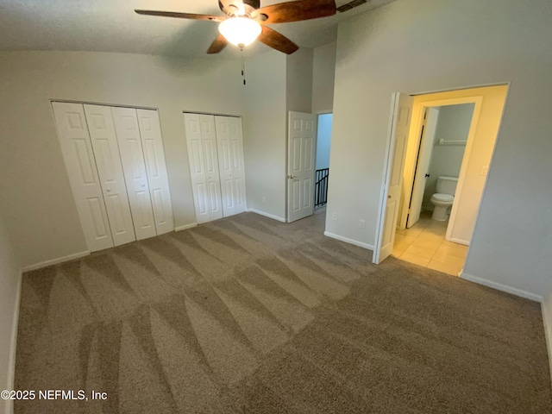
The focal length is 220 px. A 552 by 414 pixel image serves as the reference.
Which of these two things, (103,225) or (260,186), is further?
(260,186)

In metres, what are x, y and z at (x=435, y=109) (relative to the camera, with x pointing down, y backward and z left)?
(-1.66, -3.74, -2.71)

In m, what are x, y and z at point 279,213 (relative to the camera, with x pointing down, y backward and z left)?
(0.12, -4.22, -0.07)

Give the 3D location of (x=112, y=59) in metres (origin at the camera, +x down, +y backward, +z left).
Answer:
(-1.89, -2.84, 2.10)

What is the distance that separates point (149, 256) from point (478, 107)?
4.81 meters

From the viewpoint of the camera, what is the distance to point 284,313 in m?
1.99

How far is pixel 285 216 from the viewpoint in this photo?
4156 mm

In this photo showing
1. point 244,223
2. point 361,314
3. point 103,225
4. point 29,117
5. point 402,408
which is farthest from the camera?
point 244,223

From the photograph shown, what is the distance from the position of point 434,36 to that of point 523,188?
1690mm

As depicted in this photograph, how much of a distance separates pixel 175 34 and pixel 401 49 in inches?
100

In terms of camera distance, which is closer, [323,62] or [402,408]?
[402,408]

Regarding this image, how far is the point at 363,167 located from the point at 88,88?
364 centimetres

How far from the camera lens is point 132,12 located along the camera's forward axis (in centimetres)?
197

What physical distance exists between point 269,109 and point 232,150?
1060 millimetres

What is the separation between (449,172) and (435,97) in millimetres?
1919

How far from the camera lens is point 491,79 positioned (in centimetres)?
200

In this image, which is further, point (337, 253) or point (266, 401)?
point (337, 253)

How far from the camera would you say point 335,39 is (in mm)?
3383

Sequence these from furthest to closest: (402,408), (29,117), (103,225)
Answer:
1. (103,225)
2. (29,117)
3. (402,408)

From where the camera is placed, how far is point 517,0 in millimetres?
1807

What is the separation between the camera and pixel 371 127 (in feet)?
9.16

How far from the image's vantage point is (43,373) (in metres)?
1.49

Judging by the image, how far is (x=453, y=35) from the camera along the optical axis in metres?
2.11
